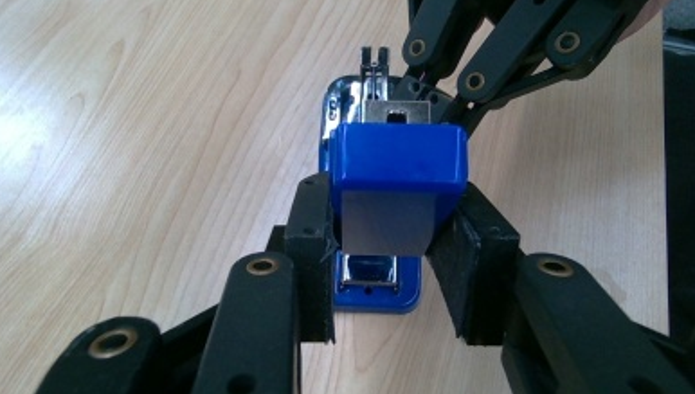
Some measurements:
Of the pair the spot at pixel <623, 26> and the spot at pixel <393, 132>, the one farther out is the spot at pixel <623, 26>.
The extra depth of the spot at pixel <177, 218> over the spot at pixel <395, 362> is 3.5 cm.
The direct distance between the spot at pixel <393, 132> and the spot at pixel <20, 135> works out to 26.4 cm.
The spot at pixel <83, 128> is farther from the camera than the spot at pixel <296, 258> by 16.2 cm.
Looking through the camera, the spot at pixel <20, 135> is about 23.7 cm away.
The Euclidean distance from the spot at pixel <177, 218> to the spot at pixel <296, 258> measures 15.5 cm.
